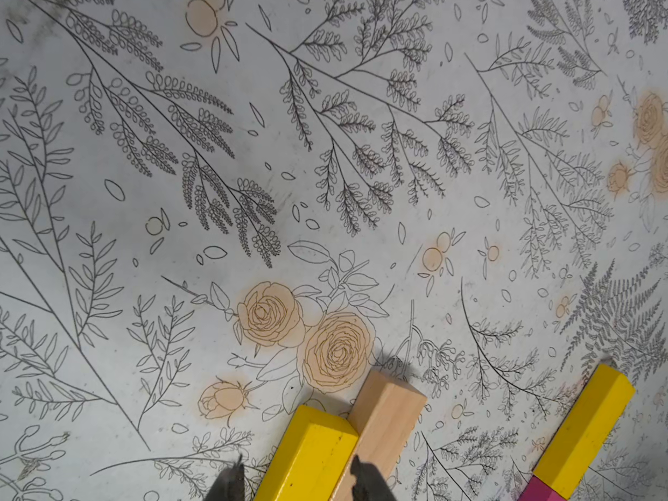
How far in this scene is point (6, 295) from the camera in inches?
4.15

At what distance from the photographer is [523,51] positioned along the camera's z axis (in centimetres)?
19.5

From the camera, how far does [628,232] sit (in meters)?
0.272

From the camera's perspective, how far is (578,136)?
0.228 meters

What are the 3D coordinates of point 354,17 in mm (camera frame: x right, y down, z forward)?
(7, -84, 149)

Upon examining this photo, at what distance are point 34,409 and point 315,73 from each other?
0.155 meters

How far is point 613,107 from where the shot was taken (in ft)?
0.779

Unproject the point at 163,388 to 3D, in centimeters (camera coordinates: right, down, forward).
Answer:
(-6.8, 5.2, 13.5)

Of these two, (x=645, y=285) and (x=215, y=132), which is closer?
(x=215, y=132)

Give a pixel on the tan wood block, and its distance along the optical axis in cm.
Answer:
[386,418], 17.6 cm

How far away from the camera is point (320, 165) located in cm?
15.3

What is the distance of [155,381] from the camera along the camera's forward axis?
0.436 ft

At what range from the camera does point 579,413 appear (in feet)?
0.911

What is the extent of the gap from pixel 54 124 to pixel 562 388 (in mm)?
324

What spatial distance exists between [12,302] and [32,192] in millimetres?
35

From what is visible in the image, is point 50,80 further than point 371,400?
No

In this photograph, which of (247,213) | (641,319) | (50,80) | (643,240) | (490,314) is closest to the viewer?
(50,80)

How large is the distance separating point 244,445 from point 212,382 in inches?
1.38
